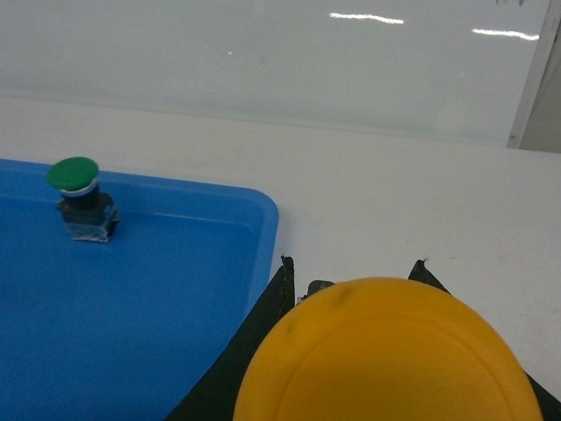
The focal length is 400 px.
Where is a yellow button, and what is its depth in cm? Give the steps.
Pixel: (389, 356)
Edges: (258, 349), (510, 349)
Span in pixels = 510 - 258 = 252 px
True span ~ 4.2 cm
Depth = focal length * true span / span in pixels = 400 * 4.2 / 252 = 6.7 cm
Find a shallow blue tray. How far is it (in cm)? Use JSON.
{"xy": [136, 310], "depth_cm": 31.9}
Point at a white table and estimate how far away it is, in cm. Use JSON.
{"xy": [407, 209], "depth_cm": 44.6}
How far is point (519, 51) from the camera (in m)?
0.533
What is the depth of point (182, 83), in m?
0.540
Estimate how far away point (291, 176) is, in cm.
46.3
